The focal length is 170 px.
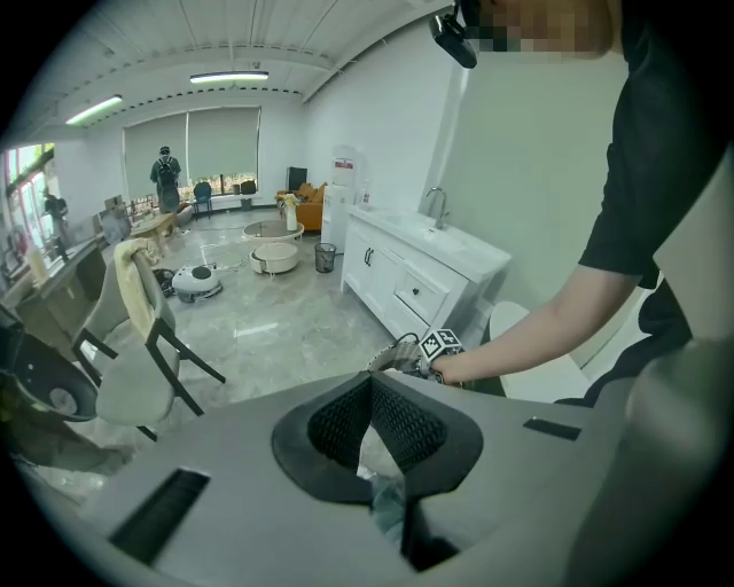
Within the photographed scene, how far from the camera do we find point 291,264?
178.8 centimetres

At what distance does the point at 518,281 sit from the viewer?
951mm

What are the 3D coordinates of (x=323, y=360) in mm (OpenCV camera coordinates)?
(-295, 472, 1077)

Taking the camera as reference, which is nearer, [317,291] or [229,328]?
[229,328]

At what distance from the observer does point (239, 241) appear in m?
2.284

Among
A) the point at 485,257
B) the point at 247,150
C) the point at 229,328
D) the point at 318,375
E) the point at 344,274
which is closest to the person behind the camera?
the point at 485,257

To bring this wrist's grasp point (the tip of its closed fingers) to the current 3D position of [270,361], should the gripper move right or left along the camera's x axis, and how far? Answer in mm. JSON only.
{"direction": "left", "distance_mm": 645}

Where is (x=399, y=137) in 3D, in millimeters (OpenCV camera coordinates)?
(284, -1401, 1277)

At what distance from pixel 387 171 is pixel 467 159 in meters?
0.771

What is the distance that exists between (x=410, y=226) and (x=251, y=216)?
393.5 centimetres

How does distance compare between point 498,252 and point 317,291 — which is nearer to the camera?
point 498,252

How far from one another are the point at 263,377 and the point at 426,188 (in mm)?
1793

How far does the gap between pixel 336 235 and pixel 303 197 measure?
161.7 centimetres

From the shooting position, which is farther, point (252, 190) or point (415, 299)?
point (252, 190)

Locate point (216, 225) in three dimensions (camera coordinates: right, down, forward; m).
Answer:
(-3.127, -1.314, 2.758)

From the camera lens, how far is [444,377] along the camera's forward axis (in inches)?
16.07

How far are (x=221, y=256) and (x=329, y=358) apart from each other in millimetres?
2056

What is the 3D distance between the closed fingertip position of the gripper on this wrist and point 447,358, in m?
0.378

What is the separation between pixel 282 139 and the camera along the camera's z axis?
10.697 feet

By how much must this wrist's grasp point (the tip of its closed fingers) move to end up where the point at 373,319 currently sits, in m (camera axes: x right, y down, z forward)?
(0.031, 0.206, 1.361)

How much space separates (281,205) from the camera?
311.3 centimetres

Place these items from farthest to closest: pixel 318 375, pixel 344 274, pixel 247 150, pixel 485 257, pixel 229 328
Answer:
1. pixel 247 150
2. pixel 344 274
3. pixel 229 328
4. pixel 318 375
5. pixel 485 257

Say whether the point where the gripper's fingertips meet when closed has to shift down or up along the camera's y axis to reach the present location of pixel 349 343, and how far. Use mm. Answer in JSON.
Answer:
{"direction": "down", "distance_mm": 344}

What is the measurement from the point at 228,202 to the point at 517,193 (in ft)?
18.310

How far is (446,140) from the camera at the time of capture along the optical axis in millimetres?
1056

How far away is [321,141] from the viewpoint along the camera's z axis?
2620mm

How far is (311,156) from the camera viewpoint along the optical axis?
3138 millimetres
